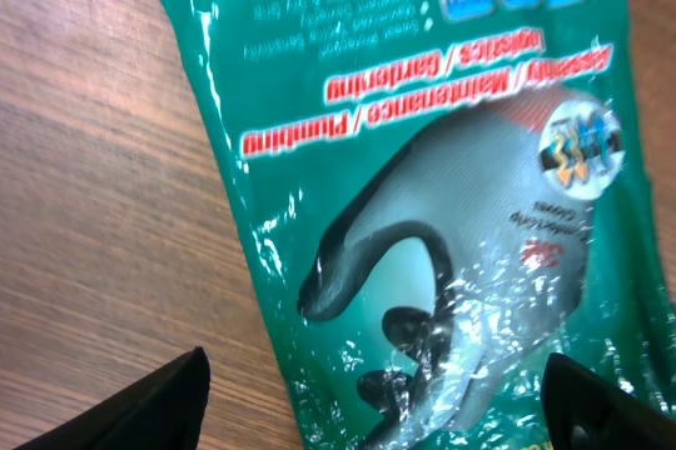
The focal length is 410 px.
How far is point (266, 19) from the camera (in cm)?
11.8
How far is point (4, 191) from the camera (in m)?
0.124
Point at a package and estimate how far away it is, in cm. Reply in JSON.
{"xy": [422, 120], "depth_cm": 12.1}
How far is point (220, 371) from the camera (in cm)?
13.4
